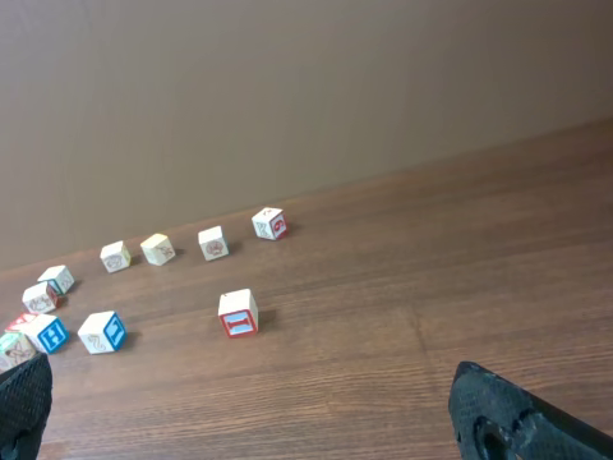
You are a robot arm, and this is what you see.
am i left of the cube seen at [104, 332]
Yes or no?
no
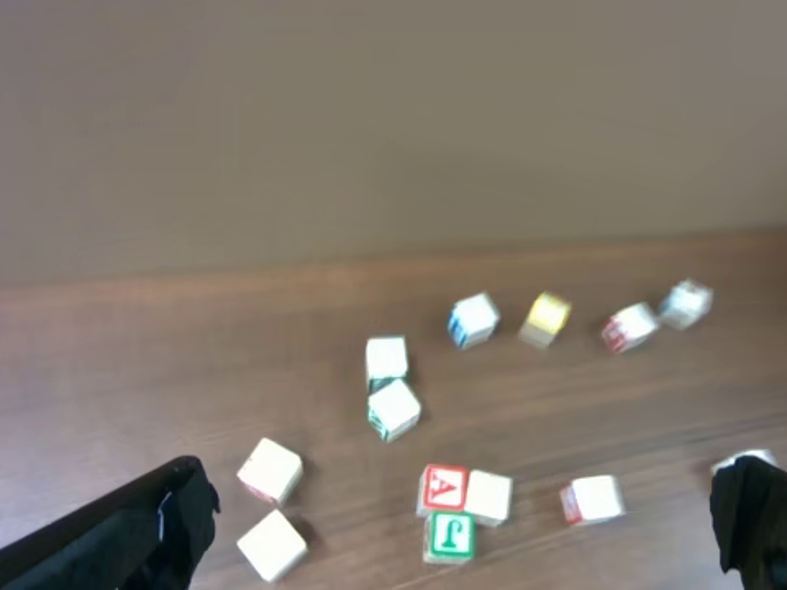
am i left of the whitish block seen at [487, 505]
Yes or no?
yes
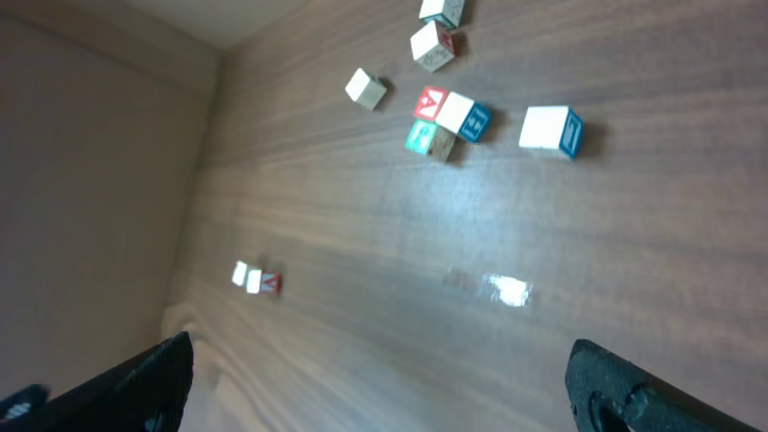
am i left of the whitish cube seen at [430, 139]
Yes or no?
yes
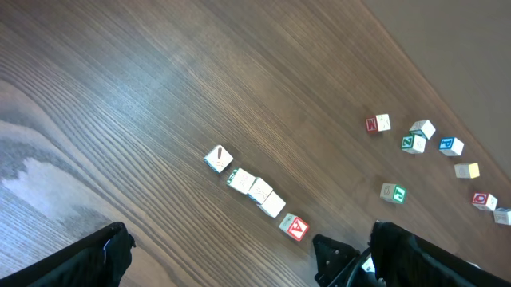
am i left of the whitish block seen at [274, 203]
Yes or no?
yes
